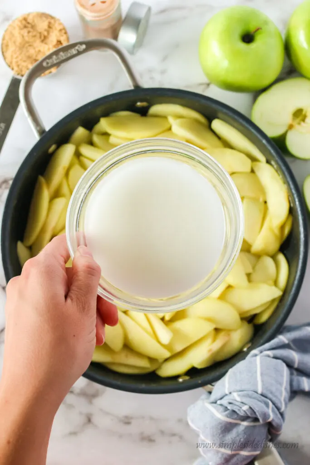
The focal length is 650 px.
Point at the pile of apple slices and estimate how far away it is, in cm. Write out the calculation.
Location: (238, 288)
Endpoints: (114, 113), (234, 353)
Apparent size = √((234 - 114)² + (353 - 113)²) = 268 px
Actual size ≈ 24.3 cm
Distance = focal length · actual size / apparent size = 650 · 24.3 / 268 = 58.9 cm
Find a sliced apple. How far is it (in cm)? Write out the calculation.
Location: (37, 212)
Endpoints: (28, 245), (43, 178)
Apparent size = √((43 - 28)² + (245 - 178)²) = 69 px
Actual size ≈ 6.3 cm
Distance = focal length · actual size / apparent size = 650 · 6.3 / 69 = 59.3 cm
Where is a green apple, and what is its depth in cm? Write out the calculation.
Location: (240, 50)
Endpoints: (214, 16), (269, 84)
Apparent size = √((269 - 214)² + (84 - 16)²) = 87 px
Actual size ≈ 7.9 cm
Distance = focal length · actual size / apparent size = 650 · 7.9 / 87 = 59.0 cm
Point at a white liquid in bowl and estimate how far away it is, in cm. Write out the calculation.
Location: (155, 227)
Endpoints: (120, 166), (190, 289)
Apparent size = √((190 - 120)² + (289 - 166)²) = 142 px
Actual size ≈ 11.5 cm
Distance = focal length · actual size / apparent size = 650 · 11.5 / 142 = 52.6 cm
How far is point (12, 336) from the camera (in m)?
0.472
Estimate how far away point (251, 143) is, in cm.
59.3
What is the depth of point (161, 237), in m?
0.528
